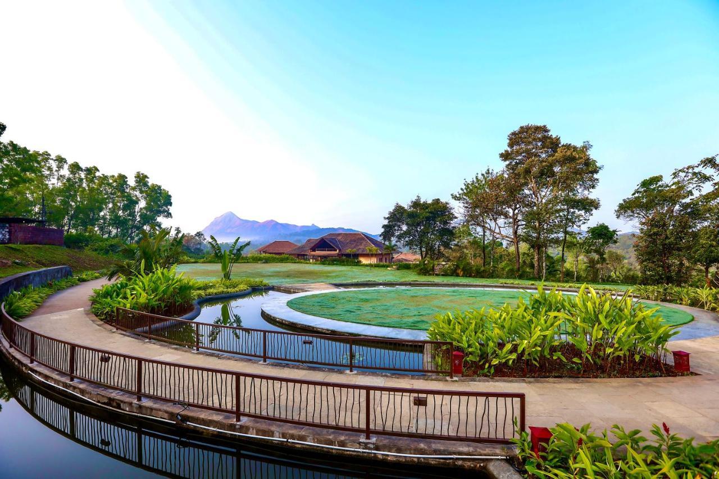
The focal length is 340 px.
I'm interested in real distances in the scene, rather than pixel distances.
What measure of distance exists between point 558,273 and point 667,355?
29473 millimetres

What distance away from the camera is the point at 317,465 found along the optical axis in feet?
15.8

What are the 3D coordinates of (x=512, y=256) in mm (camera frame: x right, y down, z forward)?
(21220, 2414, 46625)

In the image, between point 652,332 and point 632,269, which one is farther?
point 632,269

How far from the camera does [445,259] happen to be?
47406mm

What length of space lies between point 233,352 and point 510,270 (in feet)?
109

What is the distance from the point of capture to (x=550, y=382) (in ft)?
21.9

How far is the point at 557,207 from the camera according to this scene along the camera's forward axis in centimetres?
3253

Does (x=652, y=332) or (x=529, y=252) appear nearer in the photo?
(x=652, y=332)

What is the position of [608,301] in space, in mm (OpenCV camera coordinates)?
(5419, 1359, 7332)

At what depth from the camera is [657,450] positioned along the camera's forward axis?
12.3 ft

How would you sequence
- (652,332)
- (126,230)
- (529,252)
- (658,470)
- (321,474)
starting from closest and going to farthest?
(658,470) < (321,474) < (652,332) < (529,252) < (126,230)

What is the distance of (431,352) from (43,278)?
23.1 metres

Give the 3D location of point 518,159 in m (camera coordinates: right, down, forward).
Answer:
(18.73, -9.38, 39.56)

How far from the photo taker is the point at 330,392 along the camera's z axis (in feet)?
20.2

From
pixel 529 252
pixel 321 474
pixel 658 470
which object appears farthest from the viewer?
pixel 529 252

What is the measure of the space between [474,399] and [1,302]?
1729 cm

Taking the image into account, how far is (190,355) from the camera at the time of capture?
8422 millimetres

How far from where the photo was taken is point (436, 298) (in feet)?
63.4

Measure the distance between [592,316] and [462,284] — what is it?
19.1 meters

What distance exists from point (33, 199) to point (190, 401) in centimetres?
6203

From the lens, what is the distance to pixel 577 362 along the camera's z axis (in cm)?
741

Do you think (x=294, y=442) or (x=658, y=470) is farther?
(x=294, y=442)
